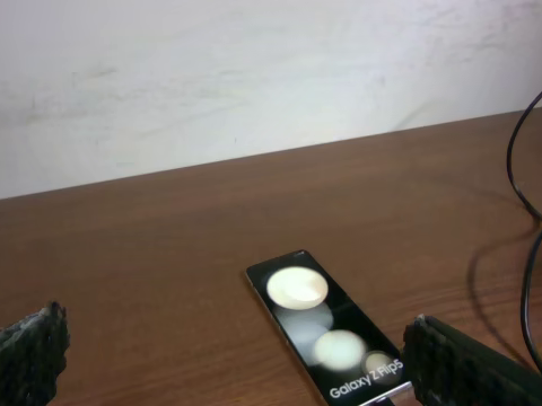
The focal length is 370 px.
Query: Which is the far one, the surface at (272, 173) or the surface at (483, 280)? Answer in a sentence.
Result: That's the surface at (272, 173).
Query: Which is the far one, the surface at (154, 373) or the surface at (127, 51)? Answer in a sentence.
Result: That's the surface at (127, 51).
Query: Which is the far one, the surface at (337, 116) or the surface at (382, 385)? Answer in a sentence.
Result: That's the surface at (337, 116).
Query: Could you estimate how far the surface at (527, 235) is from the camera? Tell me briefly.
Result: Approximately 409 millimeters.
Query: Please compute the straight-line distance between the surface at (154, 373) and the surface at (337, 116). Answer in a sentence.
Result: It comes to 514 millimeters.
